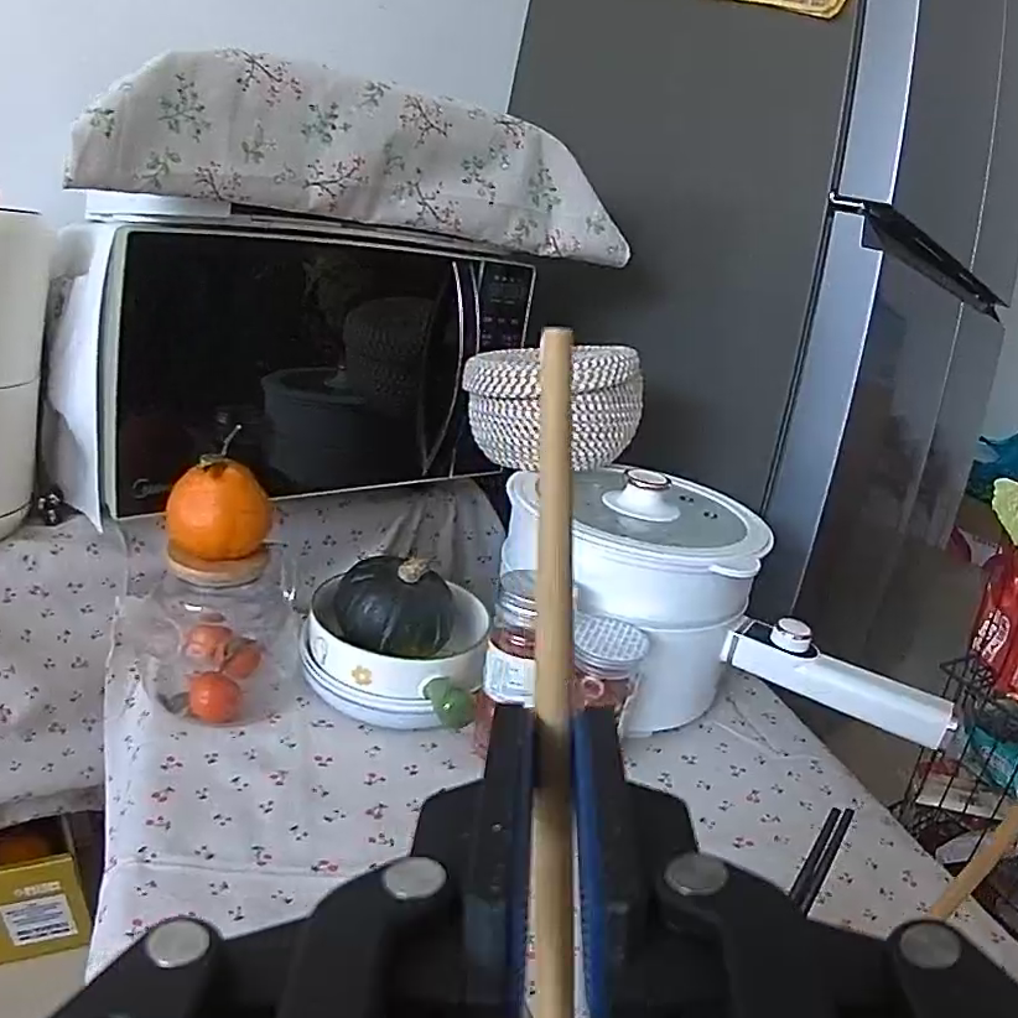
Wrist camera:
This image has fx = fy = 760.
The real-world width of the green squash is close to 0.102m.
